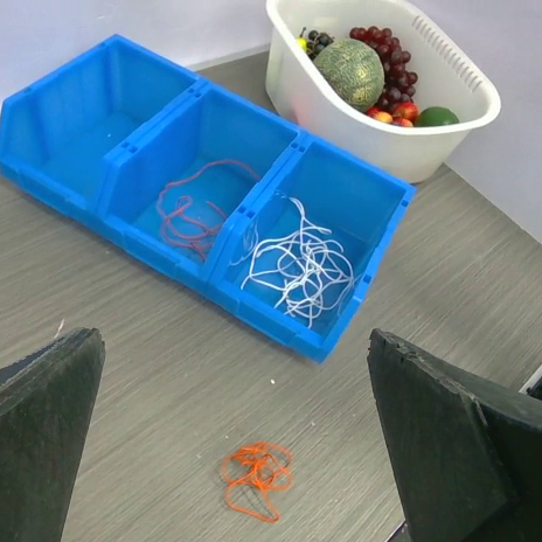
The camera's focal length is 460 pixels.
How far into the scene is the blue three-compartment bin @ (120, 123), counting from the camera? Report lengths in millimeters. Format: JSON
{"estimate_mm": 683}
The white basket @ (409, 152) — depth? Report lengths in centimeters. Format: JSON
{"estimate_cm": 61.6}
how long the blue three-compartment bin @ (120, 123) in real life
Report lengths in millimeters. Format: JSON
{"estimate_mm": 450}
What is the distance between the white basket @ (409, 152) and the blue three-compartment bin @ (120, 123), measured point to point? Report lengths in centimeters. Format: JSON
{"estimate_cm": 41.8}
